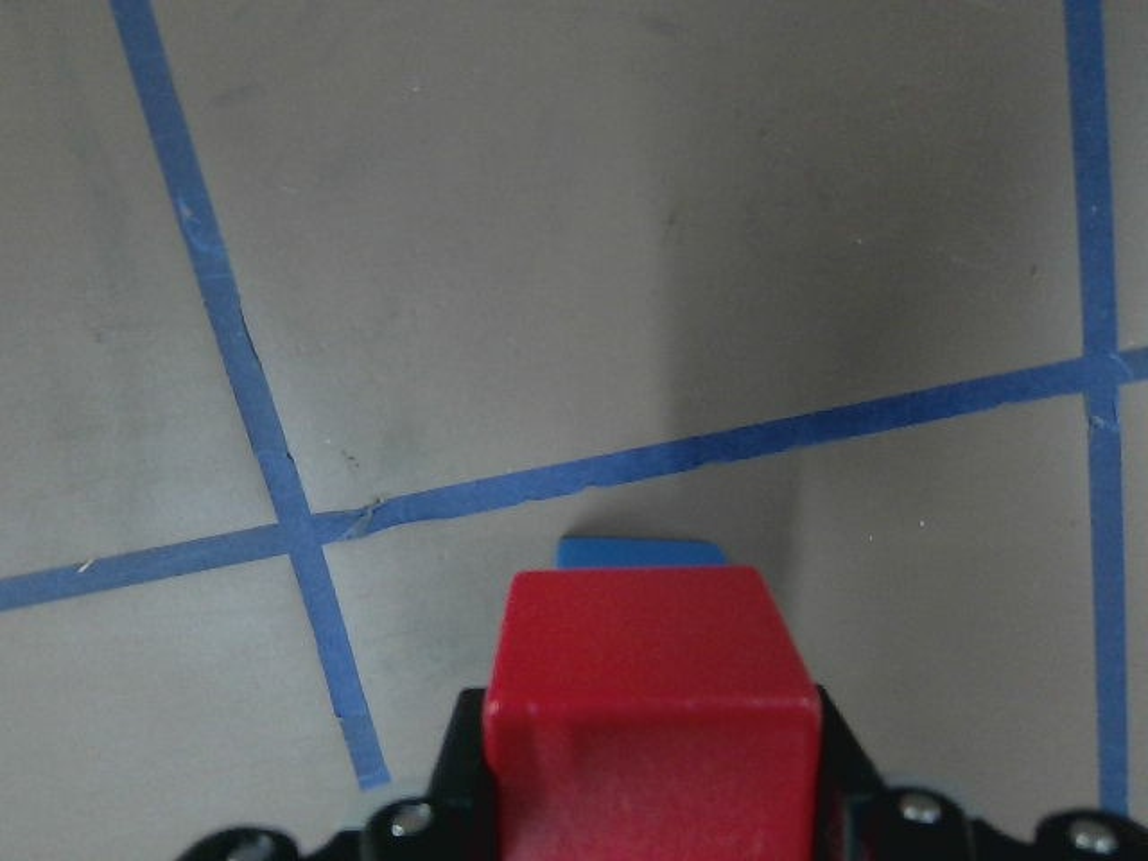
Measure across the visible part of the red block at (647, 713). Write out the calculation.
Actual span ~ 4.9 cm
Endpoints: (485, 713), (818, 713)
Apparent span = 818 - 485 = 333 px
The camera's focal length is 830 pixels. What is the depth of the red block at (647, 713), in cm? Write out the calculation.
Depth = focal length * actual span / apparent span = 830 * 4.9 / 333 = 12.2 cm
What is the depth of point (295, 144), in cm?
21.7
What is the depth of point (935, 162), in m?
0.221
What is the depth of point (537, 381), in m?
0.235
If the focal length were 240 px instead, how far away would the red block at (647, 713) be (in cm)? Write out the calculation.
Depth = focal length * actual span / apparent span = 240 * 4.9 / 333 = 3.5 cm
